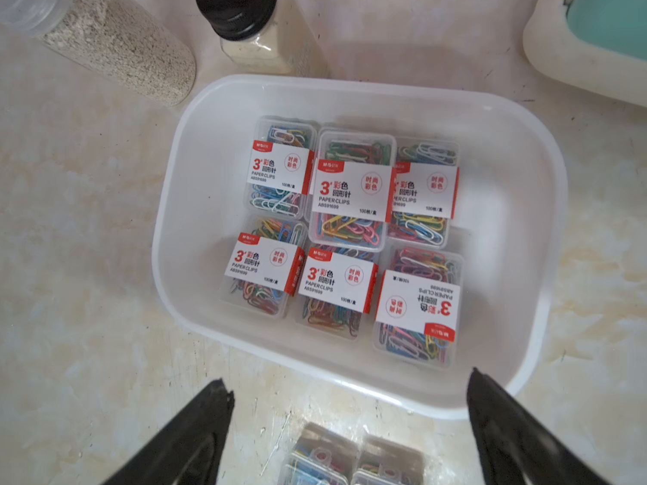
Prompt: What's the approach distance from the fingertips to the black-capped bottle at (253,21)?
[A] 27.1 centimeters [B] 12.9 centimeters
Response: [B]

Prompt: Am I supposed to move up or down in my camera frame to point at the black-capped bottle at (253,21)?
[A] up [B] down
Response: [A]

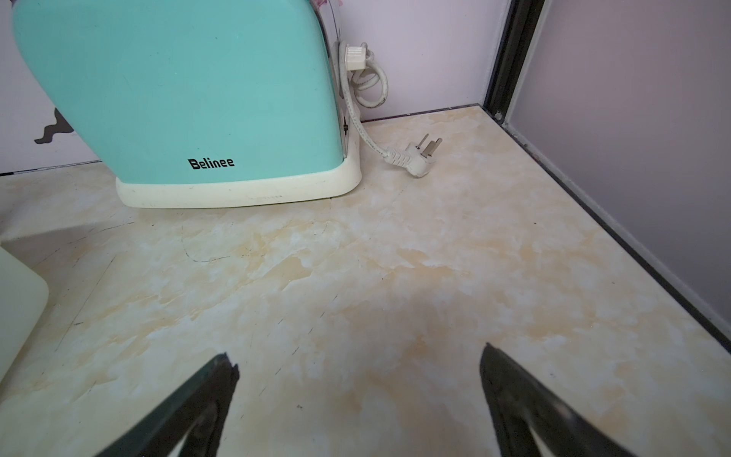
Prompt: What's the approach distance from the fingertips to the mint-green toaster at (189,98)?
[A] 59.3 centimeters [B] 17.4 centimeters [C] 26.1 centimeters [D] 39.4 centimeters
Response: [B]

Prompt: Am I supposed to move up or down in my camera frame to point at the mint-green toaster at (189,98)?
[A] down [B] up
Response: [B]

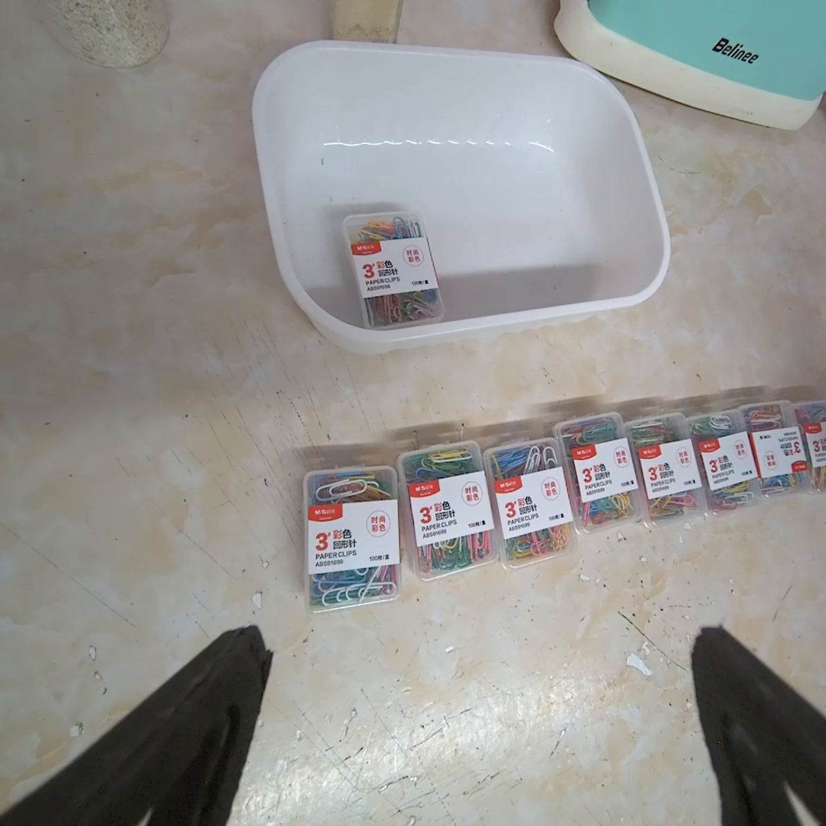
Prompt: What's the approach distance from the fingertips to the white storage box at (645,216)?
[A] 26.8 centimeters [B] 16.8 centimeters [C] 42.8 centimeters
Response: [A]

Prompt: Am I supposed to move up or down in my camera frame to point at the white storage box?
[A] down [B] up
Response: [B]

